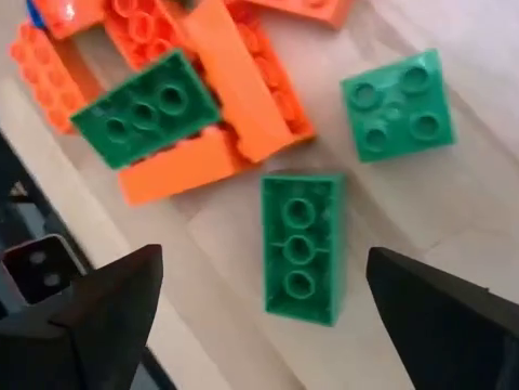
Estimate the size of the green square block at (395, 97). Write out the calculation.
Physical size: about 3.2 cm
Endpoints: (388, 66), (409, 154)
Apparent size = sqrt((409 - 388)^2 + (154 - 66)^2) = 90 px
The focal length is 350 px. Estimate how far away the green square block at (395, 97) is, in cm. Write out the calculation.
Distance = focal length * physical size / apparent size = 350 * 3.2 / 90 = 12.4 cm
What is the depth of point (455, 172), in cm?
13.4
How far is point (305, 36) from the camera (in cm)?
15.0
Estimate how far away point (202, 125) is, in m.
0.147
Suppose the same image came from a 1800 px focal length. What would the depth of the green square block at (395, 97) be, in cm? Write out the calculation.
Distance = focal length * physical size / apparent size = 1800 * 3.2 / 90 = 64.0 cm
